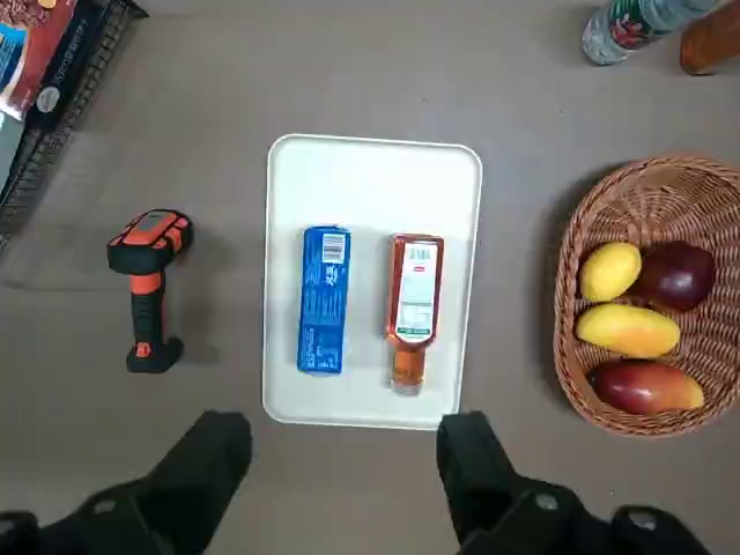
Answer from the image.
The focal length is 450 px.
From the tray near column 375, row 399, how far is point column 716, row 333, in cm? Leave out the unit.
44.8

At what distance from the camera does the tray near column 375, row 399 appear, in cm? Leave out the unit.
61.2

how far apart point column 635, row 244 and point column 622, row 293
[cm] Leave out the unit.
6.4

Compare the depth of point column 58, row 491 and point column 260, row 21; which is closer to the camera?
point column 260, row 21

Tell me the distance between point column 58, row 491 and point column 715, row 223. [cm] Leave out the unit.
95.3

